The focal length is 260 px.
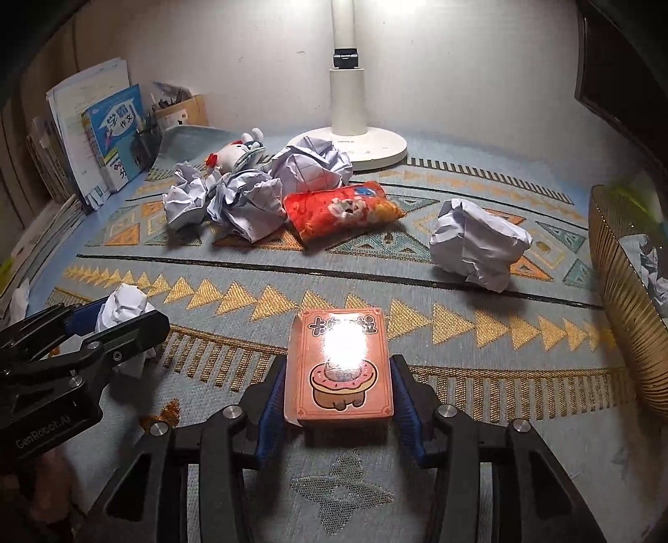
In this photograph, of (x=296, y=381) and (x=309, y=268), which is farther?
(x=309, y=268)

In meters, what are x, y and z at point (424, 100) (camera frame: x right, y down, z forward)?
(0.133, -0.299, 0.291)

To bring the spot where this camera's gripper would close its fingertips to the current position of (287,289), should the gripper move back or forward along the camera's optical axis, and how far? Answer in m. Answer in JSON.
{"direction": "forward", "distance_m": 0.034}

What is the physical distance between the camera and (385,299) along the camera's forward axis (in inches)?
6.07

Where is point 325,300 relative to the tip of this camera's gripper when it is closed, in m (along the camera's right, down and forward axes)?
(-0.008, -0.034, 0.027)

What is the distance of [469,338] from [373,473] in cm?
9.0

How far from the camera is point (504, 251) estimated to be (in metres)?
0.119

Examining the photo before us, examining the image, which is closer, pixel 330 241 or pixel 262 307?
pixel 262 307

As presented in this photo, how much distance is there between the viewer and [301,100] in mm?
327

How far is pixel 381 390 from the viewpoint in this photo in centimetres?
10.0

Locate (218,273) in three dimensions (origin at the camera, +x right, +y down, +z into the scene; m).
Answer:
(-0.088, -0.017, 0.177)

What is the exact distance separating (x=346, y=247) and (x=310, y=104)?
31.7 centimetres

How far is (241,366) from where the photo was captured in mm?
131

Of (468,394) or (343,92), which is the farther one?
(343,92)

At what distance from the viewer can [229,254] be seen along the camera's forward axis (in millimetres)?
189

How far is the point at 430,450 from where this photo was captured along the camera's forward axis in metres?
0.064

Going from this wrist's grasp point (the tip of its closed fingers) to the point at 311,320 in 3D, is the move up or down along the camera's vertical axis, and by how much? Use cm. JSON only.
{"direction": "up", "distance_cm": 2.5}

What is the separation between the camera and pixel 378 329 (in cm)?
11.9

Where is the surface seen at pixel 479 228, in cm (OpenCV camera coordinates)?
(7.9, -3.7, 12.3)

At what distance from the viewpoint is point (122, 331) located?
93 millimetres

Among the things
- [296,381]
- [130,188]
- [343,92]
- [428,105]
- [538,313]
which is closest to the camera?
[296,381]

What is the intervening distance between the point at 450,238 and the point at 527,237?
0.164 feet

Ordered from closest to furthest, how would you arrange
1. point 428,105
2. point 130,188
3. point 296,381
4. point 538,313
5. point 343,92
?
point 296,381 → point 538,313 → point 343,92 → point 428,105 → point 130,188

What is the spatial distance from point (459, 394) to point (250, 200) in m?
0.182

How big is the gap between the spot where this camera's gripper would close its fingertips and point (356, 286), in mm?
55

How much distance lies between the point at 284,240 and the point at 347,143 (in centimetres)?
18.2

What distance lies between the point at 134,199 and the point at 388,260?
16.08 inches
